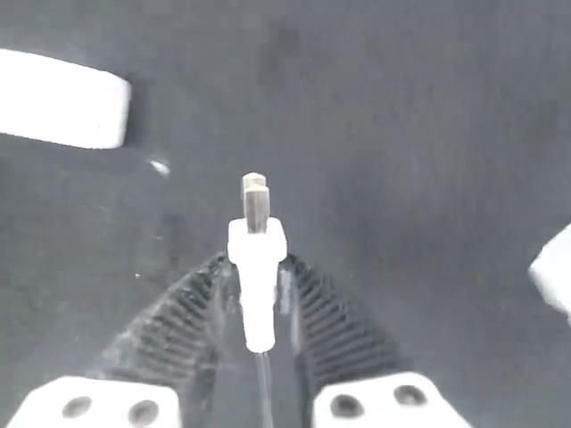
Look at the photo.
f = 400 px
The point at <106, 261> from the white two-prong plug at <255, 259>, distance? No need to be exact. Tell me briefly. Approximately 0.10 metres.
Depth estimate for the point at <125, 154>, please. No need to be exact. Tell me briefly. It's about 0.18 metres away.
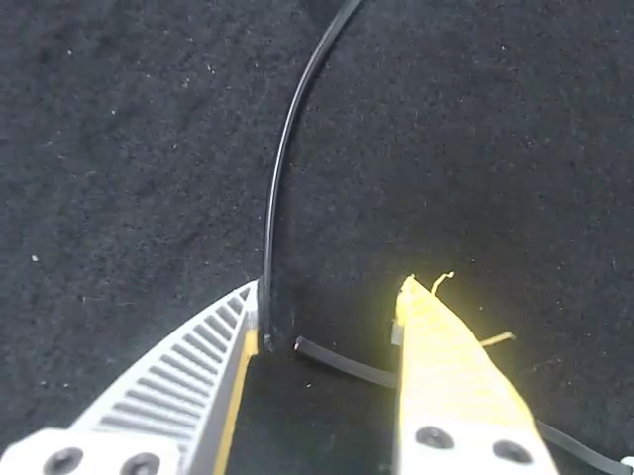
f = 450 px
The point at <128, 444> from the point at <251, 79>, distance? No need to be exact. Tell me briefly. Approximately 0.12 metres.
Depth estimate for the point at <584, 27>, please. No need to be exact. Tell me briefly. It's about 0.18 metres away.
